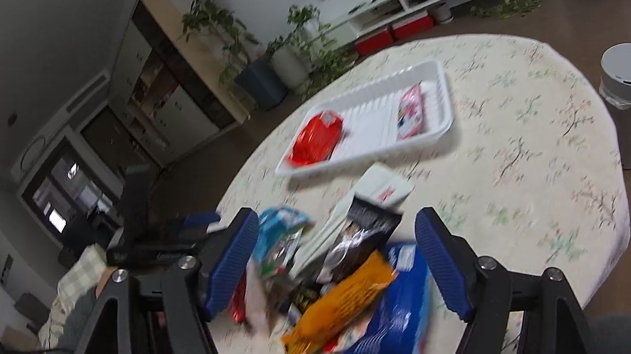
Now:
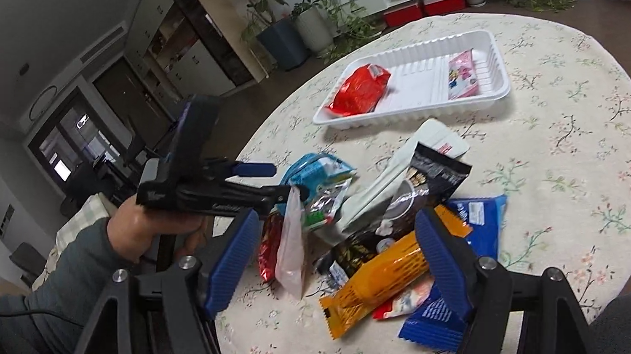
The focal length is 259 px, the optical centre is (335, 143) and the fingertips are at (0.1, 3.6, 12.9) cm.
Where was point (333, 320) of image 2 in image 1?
out of view
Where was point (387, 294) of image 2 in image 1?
[330, 331]
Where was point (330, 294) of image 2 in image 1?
[289, 332]
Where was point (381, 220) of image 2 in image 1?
[321, 268]
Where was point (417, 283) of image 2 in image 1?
[359, 319]
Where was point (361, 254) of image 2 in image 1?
[308, 298]
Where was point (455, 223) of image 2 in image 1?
[384, 270]
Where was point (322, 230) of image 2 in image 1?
[278, 277]
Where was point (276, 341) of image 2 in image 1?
out of view
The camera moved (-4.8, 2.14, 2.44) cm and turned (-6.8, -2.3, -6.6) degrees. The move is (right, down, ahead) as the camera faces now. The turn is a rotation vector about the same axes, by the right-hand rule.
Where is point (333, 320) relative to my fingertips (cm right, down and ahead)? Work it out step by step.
Same point in image 1: out of view, so can't triangulate
Estimated depth: about 15.6 cm
Right of the camera: about -0.1 cm
Down from the camera: about 12.8 cm
From the fingertips = (right, down, depth) - fingertips = (-0.1, 12.8, 15.6) - (0.1, 3.6, 12.9) = (-0.2, 9.2, 2.7) cm
Between the fingers? no
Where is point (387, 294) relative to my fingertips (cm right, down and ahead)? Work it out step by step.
Same point in image 1: (330, 331)
Lens distortion: too large to triangulate
Estimated depth: about 14.9 cm
Right of the camera: about 3.4 cm
Down from the camera: about 10.1 cm
From the fingertips = (right, down, depth) - fingertips = (3.4, 10.1, 14.9) - (0.1, 3.6, 12.9) = (3.3, 6.5, 2.0) cm
Between the fingers? no
